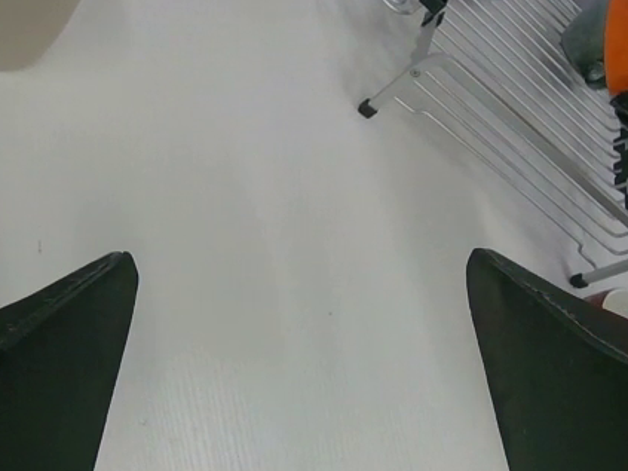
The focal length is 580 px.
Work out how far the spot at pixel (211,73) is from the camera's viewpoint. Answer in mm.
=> 436 millimeters
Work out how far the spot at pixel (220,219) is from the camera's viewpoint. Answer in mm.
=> 404 millimeters
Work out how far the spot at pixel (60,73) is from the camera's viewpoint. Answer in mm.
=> 369 millimeters
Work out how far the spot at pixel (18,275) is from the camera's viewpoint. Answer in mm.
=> 322 millimeters
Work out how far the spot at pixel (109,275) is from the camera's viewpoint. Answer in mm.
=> 131 millimeters
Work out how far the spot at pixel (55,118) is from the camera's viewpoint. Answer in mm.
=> 359 millimeters
